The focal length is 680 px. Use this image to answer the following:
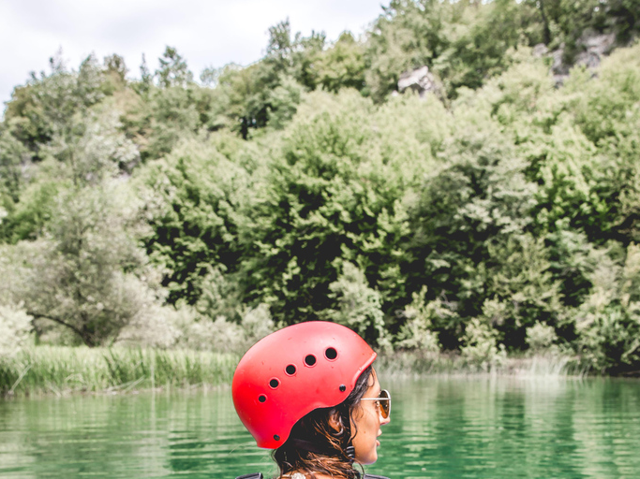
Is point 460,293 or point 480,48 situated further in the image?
point 480,48

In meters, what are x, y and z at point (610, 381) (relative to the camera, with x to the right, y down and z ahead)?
(10.62, 5.19, 24.91)

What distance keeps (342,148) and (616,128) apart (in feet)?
48.6

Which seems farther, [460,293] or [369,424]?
[460,293]

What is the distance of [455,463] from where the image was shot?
308 inches

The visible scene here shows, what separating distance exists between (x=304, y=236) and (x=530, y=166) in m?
13.0

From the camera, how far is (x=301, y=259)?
3871cm

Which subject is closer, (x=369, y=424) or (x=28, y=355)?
(x=369, y=424)

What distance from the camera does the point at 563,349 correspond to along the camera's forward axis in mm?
30193

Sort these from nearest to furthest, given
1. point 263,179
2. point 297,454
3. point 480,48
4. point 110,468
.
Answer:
point 297,454 → point 110,468 → point 263,179 → point 480,48

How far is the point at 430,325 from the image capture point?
111ft

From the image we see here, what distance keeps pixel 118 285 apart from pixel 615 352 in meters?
20.7

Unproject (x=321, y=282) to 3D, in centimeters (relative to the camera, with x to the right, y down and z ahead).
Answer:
(10, 238, 3794)

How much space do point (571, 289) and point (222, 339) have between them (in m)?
17.5

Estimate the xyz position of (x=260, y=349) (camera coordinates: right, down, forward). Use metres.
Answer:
(-0.19, 0.36, 2.20)

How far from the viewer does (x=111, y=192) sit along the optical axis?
27397mm

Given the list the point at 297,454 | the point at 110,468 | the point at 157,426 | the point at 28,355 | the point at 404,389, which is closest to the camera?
the point at 297,454

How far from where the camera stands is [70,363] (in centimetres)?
1725

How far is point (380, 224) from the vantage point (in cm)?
3602

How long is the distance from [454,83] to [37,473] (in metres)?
59.8

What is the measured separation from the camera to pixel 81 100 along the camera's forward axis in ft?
107

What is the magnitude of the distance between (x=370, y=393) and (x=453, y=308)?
1321 inches

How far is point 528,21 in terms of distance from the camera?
65785 mm
